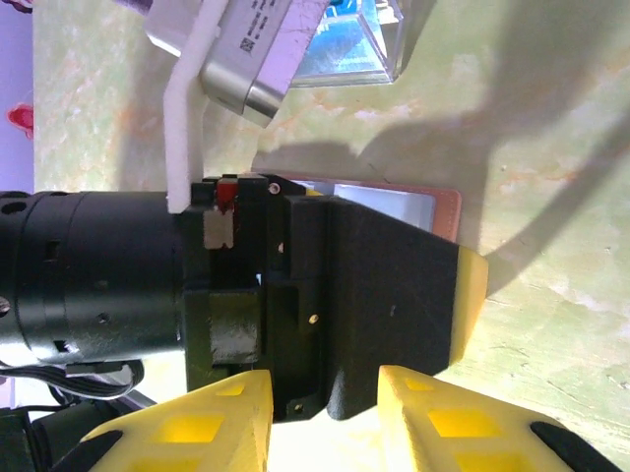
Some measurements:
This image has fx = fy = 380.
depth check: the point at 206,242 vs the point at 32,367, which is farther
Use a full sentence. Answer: In this photo, of the point at 206,242 and the point at 32,367, the more distant one is the point at 32,367.
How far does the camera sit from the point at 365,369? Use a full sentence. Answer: The camera sees the point at 365,369 at a depth of 10.0 cm.
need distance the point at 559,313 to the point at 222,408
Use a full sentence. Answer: The point at 222,408 lies at a distance from the point at 559,313 of about 16.4 cm.
